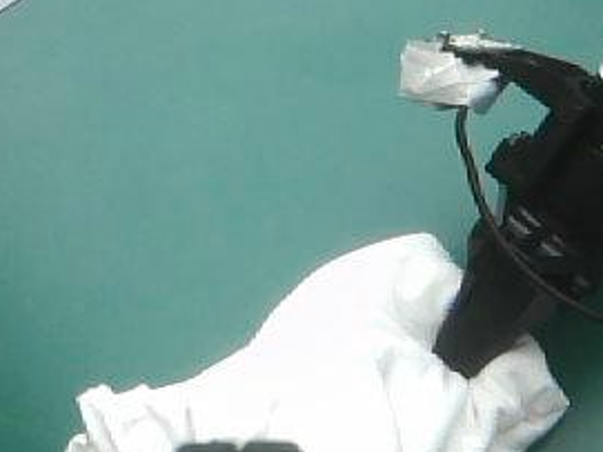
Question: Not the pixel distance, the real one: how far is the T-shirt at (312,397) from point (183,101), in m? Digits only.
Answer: 0.235

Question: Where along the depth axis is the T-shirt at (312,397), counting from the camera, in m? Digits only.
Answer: 0.472

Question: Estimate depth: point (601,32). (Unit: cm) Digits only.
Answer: 61.8

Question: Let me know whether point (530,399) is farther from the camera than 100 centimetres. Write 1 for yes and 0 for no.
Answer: 0

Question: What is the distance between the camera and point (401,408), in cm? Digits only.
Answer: 47.2

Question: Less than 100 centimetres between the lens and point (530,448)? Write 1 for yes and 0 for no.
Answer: 1

